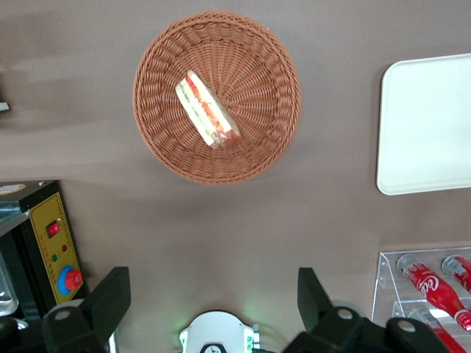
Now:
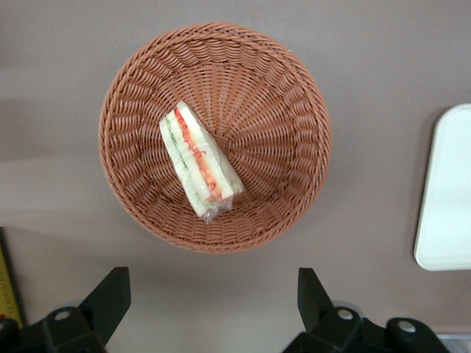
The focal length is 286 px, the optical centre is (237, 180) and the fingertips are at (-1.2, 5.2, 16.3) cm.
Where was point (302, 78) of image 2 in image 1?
[276, 46]
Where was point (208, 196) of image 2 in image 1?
[214, 130]
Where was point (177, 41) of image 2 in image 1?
[186, 26]
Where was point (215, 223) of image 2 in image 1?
[220, 164]
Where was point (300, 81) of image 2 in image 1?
[275, 49]
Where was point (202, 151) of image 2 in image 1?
[207, 102]
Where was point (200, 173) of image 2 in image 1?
[207, 117]
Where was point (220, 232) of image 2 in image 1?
[224, 170]
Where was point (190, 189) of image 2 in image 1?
[201, 128]
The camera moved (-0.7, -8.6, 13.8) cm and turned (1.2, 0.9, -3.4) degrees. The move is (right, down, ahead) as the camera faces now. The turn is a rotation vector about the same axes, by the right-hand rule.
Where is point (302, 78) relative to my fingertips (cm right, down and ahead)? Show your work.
In image 1: (276, 46)
Lens distortion: small
With the camera's turn undone = (276, 46) rotated by (-1.2, -0.9, 3.4) degrees = (279, 56)
Shift in x = 279 - 302 = -23 px
Pixels from centre = 279 - 237 = 42 px
Depth = (focal length * move right - pixels from centre * move ahead) / shift = (286 * (-0.7) - 42 * 13.8) / (-23) = (-200.2 - 579.6) / (-23) = -779.8 / (-23) = 33.9 cm
Right of the camera = (x - centre x) * depth / focal length = (302 - 237) * 33.9 / 286 = 7.7 cm
Down from the camera = (y - centre y) * depth / focal length = (78 - 180) * 33.9 / 286 = -12.1 cm
Offset = (right, down, depth) - fingertips = (7.7, -12.1, 33.9) - (-1.2, 5.2, 16.3) = (8.9, -17.3, 17.6) cm
Would the fingertips close on that exact spot? no
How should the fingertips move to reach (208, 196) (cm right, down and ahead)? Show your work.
In image 1: (214, 130)
Lens distortion: small
With the camera's turn undone = (214, 130) rotated by (-1.2, -0.9, 3.4) degrees = (212, 135)
Shift in y = 135 - 196 = -61 px
Pixels from centre = 135 - 180 = -45 px
Depth = (focal length * move down - pixels from centre * move ahead) / shift = (286 * (-8.6) - (-45) * 13.8) / (-61) = (-2459.6 - (-621)) / (-61) = -1838.6 / (-61) = 30.1 cm
Right of the camera = (x - centre x) * depth / focal length = (208 - 237) * 30.1 / 286 = -3.1 cm
Down from the camera = (y - centre y) * depth / focal length = (196 - 180) * 30.1 / 286 = 1.7 cm
Offset = (right, down, depth) - fingertips = (-3.1, 1.7, 30.1) - (-1.2, 5.2, 16.3) = (-1.9, -3.5, 13.8) cm
Would the fingertips close on that exact spot? no
